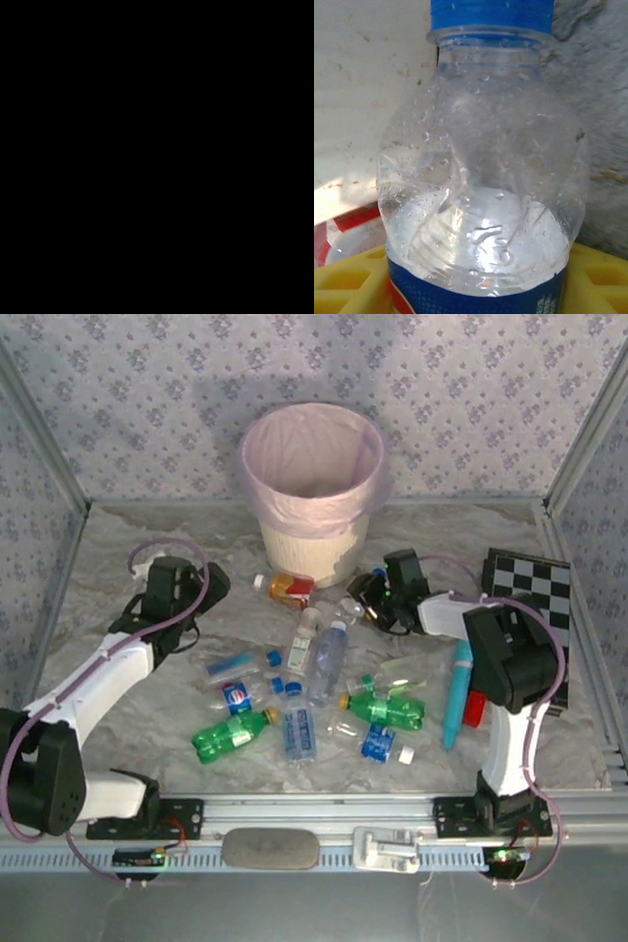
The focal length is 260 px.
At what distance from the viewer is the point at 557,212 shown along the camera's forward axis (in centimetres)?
7.1

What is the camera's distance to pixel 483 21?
64 millimetres

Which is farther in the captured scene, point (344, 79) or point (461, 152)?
point (344, 79)

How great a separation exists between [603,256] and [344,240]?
13.4cm

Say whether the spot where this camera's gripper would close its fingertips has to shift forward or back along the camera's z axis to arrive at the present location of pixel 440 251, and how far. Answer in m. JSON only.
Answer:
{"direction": "back", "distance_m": 0.032}

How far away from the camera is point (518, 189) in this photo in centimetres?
6.5

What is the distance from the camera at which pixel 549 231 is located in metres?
0.07

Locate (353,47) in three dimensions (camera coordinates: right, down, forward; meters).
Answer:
(-0.043, -0.040, 0.092)

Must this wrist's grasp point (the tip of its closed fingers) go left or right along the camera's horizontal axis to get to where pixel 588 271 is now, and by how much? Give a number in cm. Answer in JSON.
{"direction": "right", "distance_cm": 3.1}

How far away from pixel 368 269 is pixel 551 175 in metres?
0.06

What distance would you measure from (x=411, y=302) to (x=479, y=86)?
0.06 m

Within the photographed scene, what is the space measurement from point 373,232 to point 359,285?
9.2 centimetres

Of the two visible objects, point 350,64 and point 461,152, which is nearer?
point 461,152

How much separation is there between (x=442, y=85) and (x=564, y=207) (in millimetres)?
50

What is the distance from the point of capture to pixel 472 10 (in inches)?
2.50

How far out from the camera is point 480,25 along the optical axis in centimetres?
6.5

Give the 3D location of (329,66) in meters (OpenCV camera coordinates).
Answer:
(-0.049, -0.031, 0.088)

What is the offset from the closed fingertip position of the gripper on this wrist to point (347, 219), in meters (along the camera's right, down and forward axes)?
(-0.079, 0.003, 0.066)

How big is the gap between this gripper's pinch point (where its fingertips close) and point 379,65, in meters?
0.08

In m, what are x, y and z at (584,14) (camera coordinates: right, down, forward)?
(0.034, -0.042, 0.075)

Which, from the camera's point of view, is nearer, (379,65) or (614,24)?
(614,24)

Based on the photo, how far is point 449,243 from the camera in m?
0.06

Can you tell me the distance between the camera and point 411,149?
0.236 ft

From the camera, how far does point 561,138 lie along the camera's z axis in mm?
73
